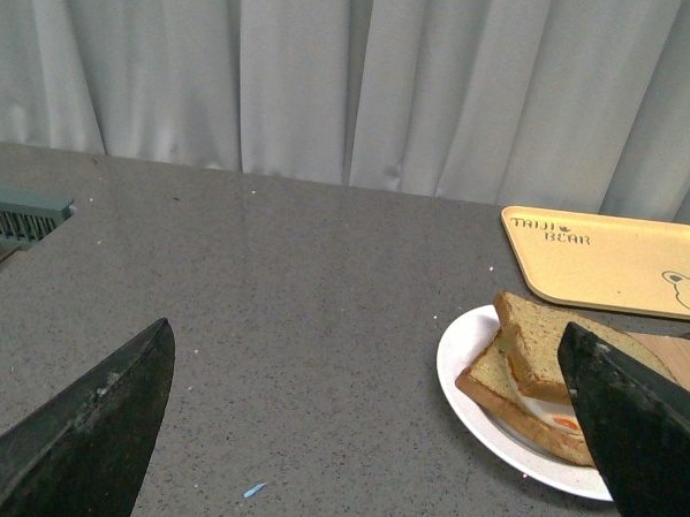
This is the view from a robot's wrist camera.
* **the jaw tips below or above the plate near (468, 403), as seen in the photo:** Above.
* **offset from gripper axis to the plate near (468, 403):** Right 11.2 centimeters, down 23.2 centimeters.
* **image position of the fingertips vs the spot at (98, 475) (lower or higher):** Higher.
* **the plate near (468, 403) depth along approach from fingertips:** 18.7 centimeters.
